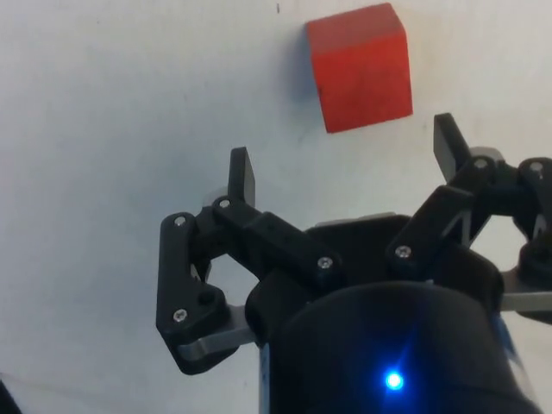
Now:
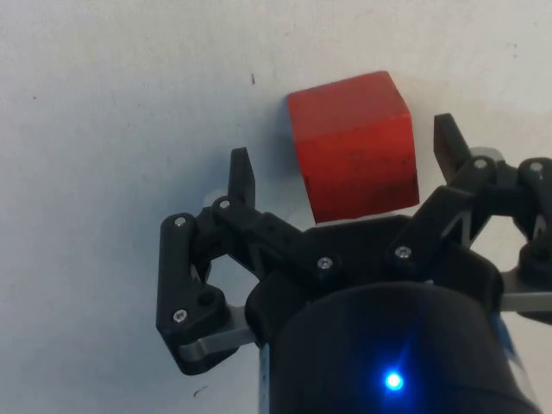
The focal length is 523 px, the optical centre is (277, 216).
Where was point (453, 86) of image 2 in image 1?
[446, 19]
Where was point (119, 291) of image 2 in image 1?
[157, 196]
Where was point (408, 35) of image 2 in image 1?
out of view
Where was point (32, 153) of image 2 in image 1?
[92, 67]
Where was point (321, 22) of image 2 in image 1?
out of view
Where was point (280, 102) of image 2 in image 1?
[300, 27]
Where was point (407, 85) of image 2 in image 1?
[407, 17]
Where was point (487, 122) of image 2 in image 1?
[475, 52]
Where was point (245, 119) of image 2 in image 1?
[270, 43]
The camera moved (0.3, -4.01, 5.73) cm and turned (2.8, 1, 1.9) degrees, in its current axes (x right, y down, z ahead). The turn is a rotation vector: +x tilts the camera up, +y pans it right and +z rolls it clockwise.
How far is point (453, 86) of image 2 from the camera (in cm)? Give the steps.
Same point in image 1: (446, 19)
Lens distortion: small
With the camera's turn undone = (446, 19) rotated by (-2.8, -1, -1.9) degrees = (427, 43)
Disparity in y = 43 - 86 = -43 px
Pixels from centre = 43 - 216 = -173 px
Depth = (focal length * move down - pixels from centre * move ahead) / disparity = (523 * (-4.01) - (-173) * 5.73) / (-43) = (-2097.23 - (-991.29)) / (-43) = -1105.94 / (-43) = 25.7 cm
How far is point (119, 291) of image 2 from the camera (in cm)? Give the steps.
Same point in image 1: (157, 196)
Lens distortion: small
With the camera's turn undone = (157, 196) rotated by (-2.8, -1, -1.9) degrees = (147, 226)
Disparity in y = 226 - 291 = -65 px
Pixels from centre = 226 - 216 = 10 px
Depth = (focal length * move down - pixels from centre * move ahead) / disparity = (523 * (-4.01) - 10 * 5.73) / (-65) = (-2097.23 - 57.3) / (-65) = -2154.53 / (-65) = 33.1 cm
